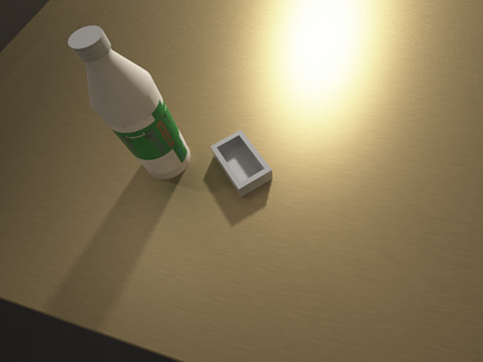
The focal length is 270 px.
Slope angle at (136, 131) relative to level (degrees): 90 degrees
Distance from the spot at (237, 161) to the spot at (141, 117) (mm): 139 millimeters
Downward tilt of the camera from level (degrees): 61 degrees
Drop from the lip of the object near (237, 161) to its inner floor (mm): 16 millimeters
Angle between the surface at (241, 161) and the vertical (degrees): 90 degrees
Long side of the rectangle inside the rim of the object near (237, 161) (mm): 64 millimeters
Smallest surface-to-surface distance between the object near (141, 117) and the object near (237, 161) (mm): 34 millimeters
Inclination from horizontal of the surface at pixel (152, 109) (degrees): 90 degrees
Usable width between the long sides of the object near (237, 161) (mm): 35 millimeters
